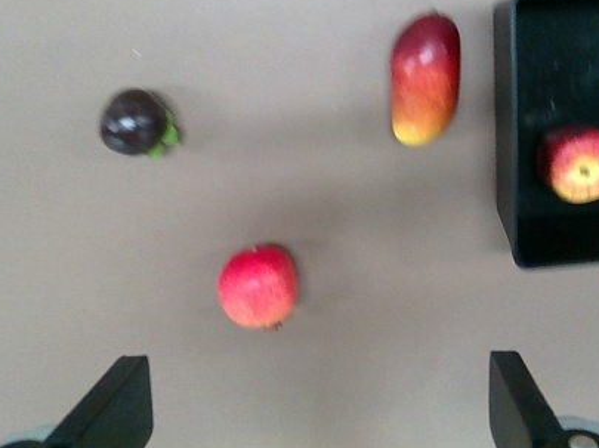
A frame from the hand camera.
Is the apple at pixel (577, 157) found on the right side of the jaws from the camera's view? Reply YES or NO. YES
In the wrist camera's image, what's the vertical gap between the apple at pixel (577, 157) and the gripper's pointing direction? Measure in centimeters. Up 2.5 centimeters
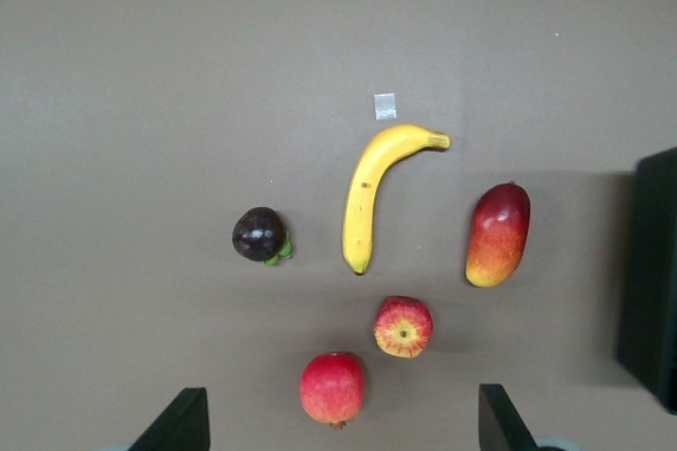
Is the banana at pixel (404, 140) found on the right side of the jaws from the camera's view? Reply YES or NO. YES
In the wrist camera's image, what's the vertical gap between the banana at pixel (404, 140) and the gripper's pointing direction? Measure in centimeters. Up 12.4 centimeters
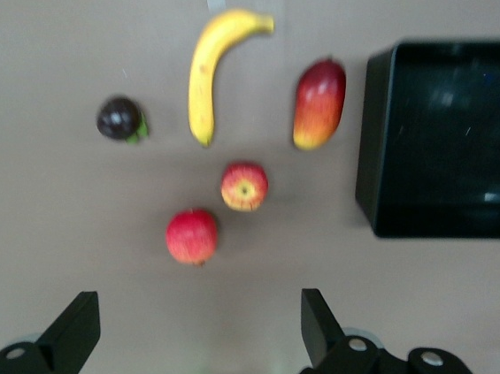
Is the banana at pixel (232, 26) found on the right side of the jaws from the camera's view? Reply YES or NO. YES
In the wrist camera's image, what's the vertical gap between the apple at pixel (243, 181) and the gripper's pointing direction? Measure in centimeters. Up 1.8 centimeters
